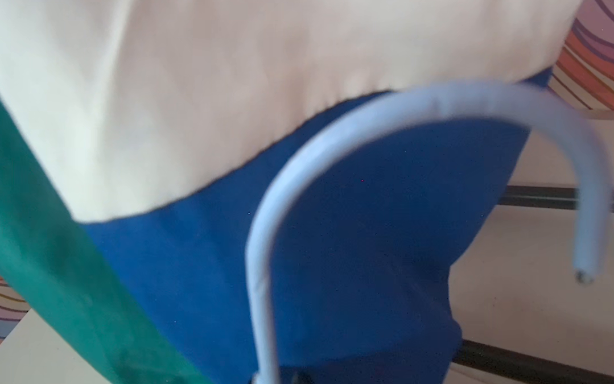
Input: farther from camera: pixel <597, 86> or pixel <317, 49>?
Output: Pixel <597, 86>
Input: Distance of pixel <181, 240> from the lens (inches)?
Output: 3.0 inches
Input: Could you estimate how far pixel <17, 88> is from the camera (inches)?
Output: 2.3 inches
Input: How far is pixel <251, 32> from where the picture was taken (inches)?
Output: 2.5 inches
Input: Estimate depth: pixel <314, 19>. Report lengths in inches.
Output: 2.6 inches
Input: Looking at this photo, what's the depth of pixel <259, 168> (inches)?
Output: 2.8 inches
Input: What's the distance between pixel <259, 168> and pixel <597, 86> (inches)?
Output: 21.2 inches
